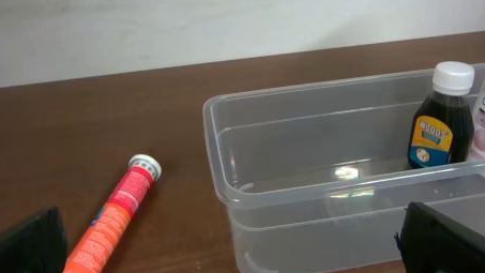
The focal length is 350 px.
Q: From the tips of the fingers, how far is it to the container located at column 315, row 156? (Unit: cm)
A: 27.8
Q: Compare the orange tube located at column 87, row 260 and the dark bottle located at column 441, row 135: which is nearer the fingertips?
A: orange tube
